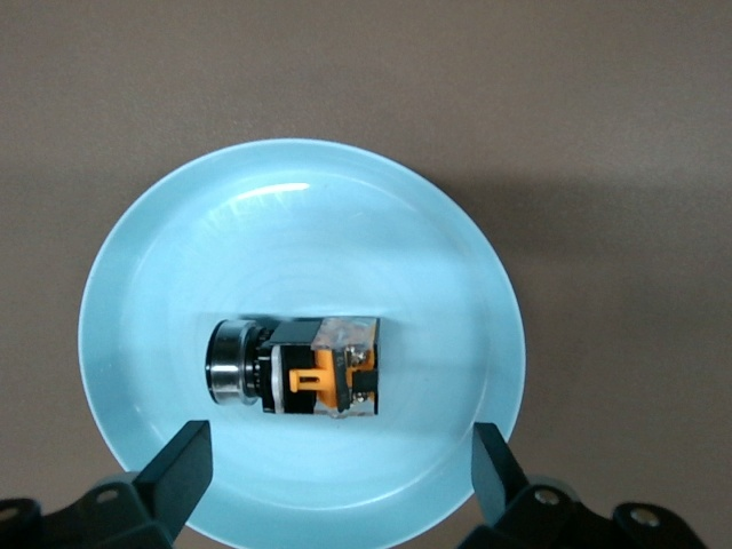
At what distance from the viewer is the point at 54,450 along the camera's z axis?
0.218 metres

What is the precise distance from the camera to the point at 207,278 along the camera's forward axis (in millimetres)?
193

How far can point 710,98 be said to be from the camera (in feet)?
0.568

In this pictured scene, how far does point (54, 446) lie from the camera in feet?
0.713

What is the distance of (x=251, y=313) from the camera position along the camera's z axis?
19.6 centimetres

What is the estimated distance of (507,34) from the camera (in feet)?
0.562

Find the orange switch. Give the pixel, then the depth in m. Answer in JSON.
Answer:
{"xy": [300, 372], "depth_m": 0.166}

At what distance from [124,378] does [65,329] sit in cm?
3.8

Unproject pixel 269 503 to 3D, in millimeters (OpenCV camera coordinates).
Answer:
(-49, 109, 213)

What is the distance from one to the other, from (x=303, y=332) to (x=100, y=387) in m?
0.096

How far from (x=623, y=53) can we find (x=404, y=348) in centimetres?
14.7

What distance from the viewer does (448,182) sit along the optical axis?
184mm

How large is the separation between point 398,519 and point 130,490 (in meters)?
0.134

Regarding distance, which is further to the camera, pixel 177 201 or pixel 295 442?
pixel 295 442

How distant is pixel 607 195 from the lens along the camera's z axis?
0.599 feet

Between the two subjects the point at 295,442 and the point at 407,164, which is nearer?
the point at 407,164

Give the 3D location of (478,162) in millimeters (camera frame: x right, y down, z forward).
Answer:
(45, -48, 182)

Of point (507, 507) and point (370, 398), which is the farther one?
point (370, 398)
